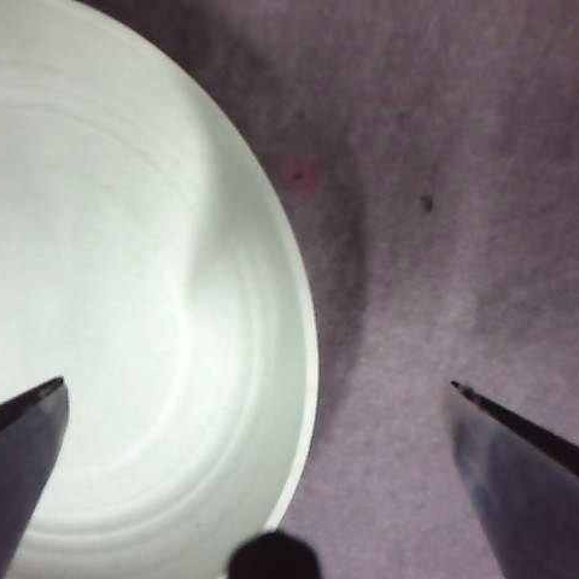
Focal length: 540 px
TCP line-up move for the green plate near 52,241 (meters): 0.069 to the left, then 0.022 up
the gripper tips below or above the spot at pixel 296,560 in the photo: above
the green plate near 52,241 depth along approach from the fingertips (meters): 0.055
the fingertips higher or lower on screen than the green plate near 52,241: lower
